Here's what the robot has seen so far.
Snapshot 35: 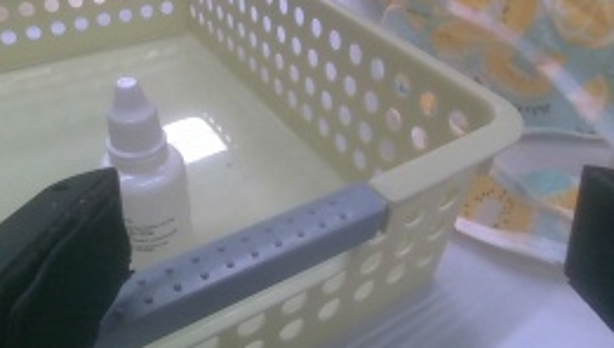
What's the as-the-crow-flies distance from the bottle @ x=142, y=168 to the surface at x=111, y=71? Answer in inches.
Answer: Straight line: 7.3 inches.
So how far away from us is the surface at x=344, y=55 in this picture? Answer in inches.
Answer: Roughly 9.0 inches.
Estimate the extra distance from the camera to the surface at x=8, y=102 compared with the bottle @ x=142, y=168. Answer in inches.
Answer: The surface at x=8, y=102 is 5.0 inches farther back.
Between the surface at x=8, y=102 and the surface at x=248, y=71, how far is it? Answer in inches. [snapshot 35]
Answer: ~5.7 inches
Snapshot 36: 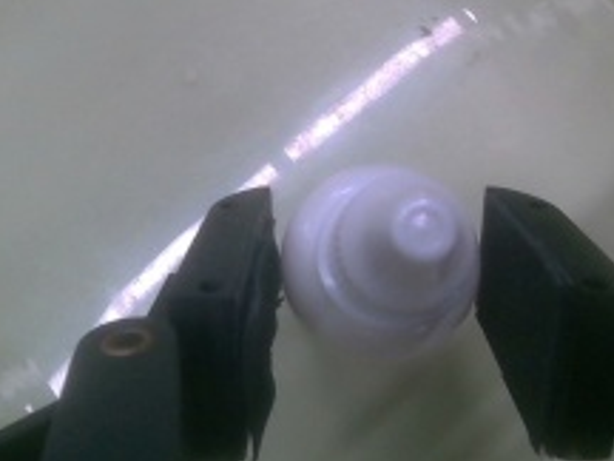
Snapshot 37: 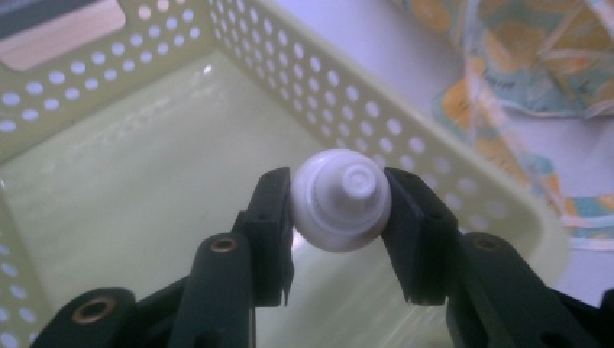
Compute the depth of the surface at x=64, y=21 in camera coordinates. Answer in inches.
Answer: 8.1 inches from the camera.
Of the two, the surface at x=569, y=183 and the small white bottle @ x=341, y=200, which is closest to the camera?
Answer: The small white bottle @ x=341, y=200 is closest.
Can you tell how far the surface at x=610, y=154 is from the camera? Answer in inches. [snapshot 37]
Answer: The depth is 8.9 inches.
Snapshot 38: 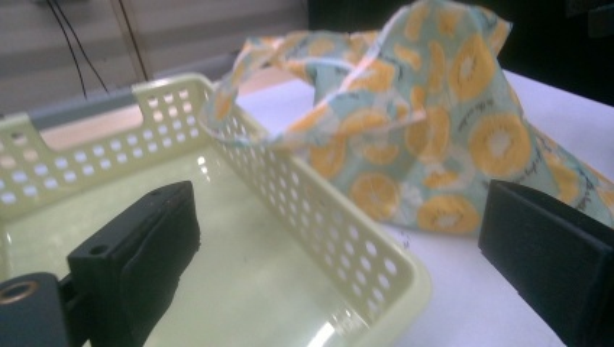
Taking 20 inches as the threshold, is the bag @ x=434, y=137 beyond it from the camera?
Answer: no
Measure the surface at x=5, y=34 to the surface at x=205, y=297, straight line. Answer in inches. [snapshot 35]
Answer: Somewhere around 11.5 inches.
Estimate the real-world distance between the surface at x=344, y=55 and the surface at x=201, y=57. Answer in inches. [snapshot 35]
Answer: 6.1 inches or so.
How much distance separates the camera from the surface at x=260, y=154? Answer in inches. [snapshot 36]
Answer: Estimated at 6.0 inches.
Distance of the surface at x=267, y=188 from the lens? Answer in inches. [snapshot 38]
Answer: That's 11.0 inches.
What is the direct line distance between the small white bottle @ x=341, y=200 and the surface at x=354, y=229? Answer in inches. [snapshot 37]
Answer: Looks like 0.3 inches.
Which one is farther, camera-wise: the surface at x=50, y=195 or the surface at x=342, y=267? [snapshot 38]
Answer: The surface at x=50, y=195 sits farther back.
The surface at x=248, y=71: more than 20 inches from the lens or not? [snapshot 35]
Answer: no
